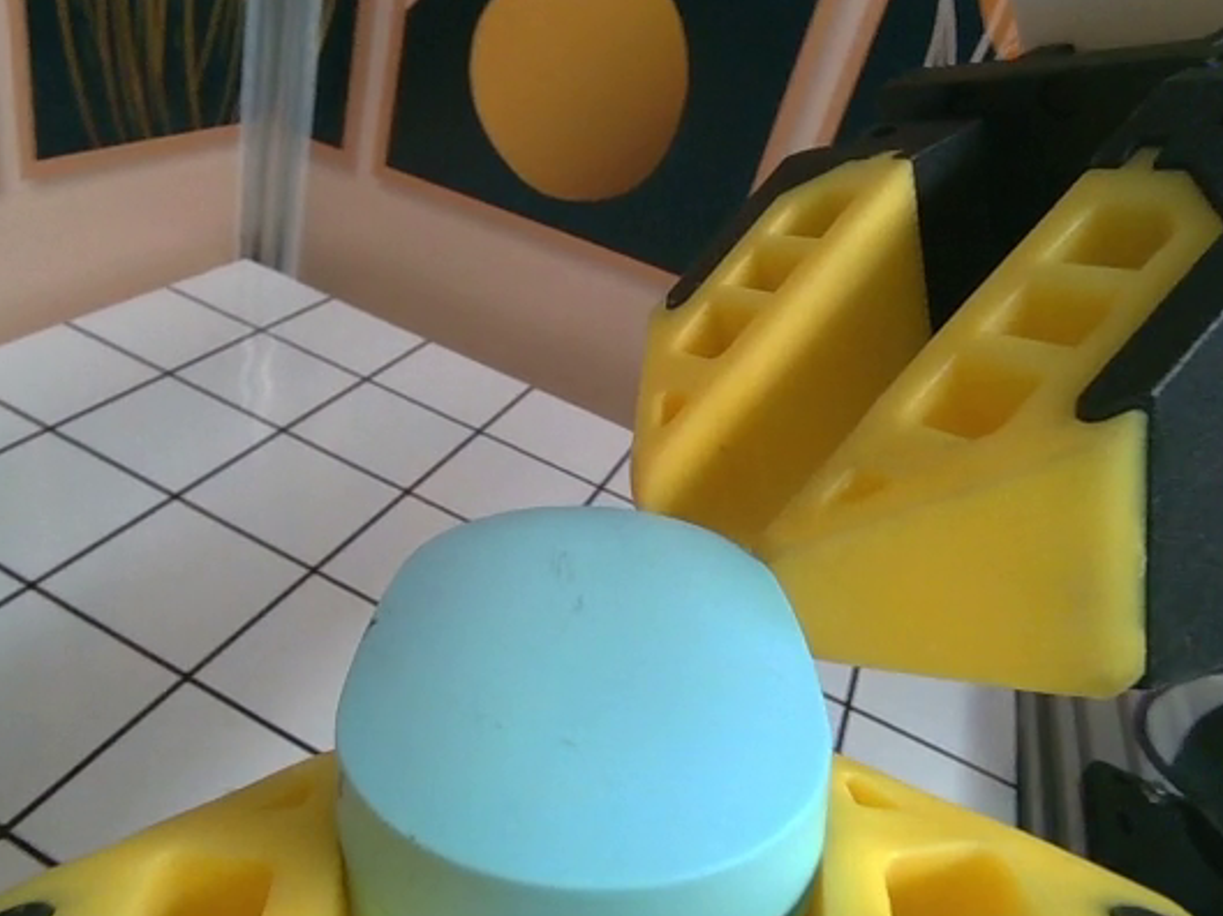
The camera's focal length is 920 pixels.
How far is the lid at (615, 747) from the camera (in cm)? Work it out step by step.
True size ≈ 3.6 cm
Edges: (338, 747), (831, 747)
Size in pixels = 831 - 338 = 493 px
Depth = focal length × true size / size in pixels = 920 × 3.6 / 493 = 6.7 cm
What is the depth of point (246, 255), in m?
0.853
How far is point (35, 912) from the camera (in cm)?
6.0
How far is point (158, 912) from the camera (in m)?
0.064
